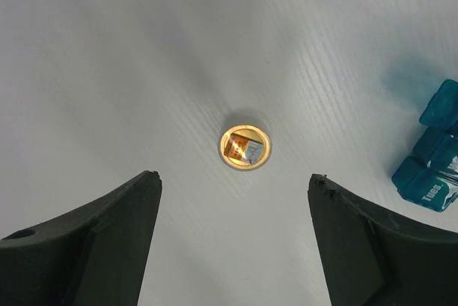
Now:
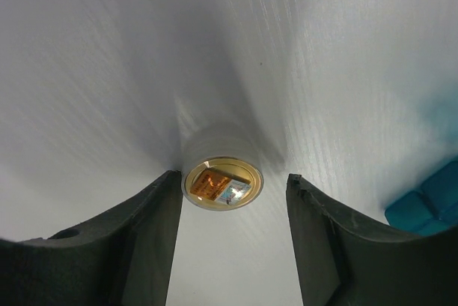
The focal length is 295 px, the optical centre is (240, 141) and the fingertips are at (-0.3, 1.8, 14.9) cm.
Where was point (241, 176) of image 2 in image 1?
[256, 138]
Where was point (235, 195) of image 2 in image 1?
[254, 154]
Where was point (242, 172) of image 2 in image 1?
[256, 134]
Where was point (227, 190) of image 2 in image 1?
[247, 150]
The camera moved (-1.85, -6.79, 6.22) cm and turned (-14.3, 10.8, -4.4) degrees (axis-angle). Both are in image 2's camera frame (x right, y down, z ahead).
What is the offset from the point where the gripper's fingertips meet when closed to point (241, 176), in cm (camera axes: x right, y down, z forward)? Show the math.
Match in image 1: (256, 138)
Lens distortion: small
With the camera's turn undone = (256, 138) rotated by (14.3, -10.8, 4.4) degrees = (203, 61)
Parallax in y = 61 - 176 = -115 px
Pixels from centre = 61 - 141 = -80 px
Depth = (focal length × move down - pixels from centre × move ahead) / parallax = (295 × (-6.79) - (-80) × 6.22) / (-115) = (-2003.05 - (-497.6)) / (-115) = -1505.45 / (-115) = 13.1 cm
Right of the camera = (x - centre x) × depth / focal length = (241 - 240) × 13.1 / 295 = 0.0 cm
Down from the camera = (y - centre y) × depth / focal length = (176 - 141) × 13.1 / 295 = 1.6 cm
From the fingertips = (right, down, depth) - fingertips = (0.0, 1.6, 13.1) - (-0.3, 1.8, 14.9) = (0.3, -0.2, -1.8) cm
Between the fingers? maybe
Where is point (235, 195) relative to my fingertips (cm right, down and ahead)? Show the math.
Match in image 1: (254, 154)
Lens distortion: small
With the camera's turn undone = (254, 154) rotated by (14.3, -10.8, 4.4) degrees = (199, 78)
Parallax in y = 78 - 195 = -117 px
Pixels from centre = 78 - 141 = -63 px
Depth = (focal length × move down - pixels from centre × move ahead) / parallax = (295 × (-6.79) - (-63) × 6.22) / (-117) = (-2003.05 - (-391.86)) / (-117) = -1611.19 / (-117) = 13.8 cm
Right of the camera = (x - centre x) × depth / focal length = (235 - 240) × 13.8 / 295 = -0.2 cm
Down from the camera = (y - centre y) × depth / focal length = (195 - 141) × 13.8 / 295 = 2.5 cm
From the fingertips = (right, down, depth) - fingertips = (-0.2, 2.5, 13.8) - (-0.3, 1.8, 14.9) = (0.1, 0.7, -1.1) cm
Between the fingers? yes
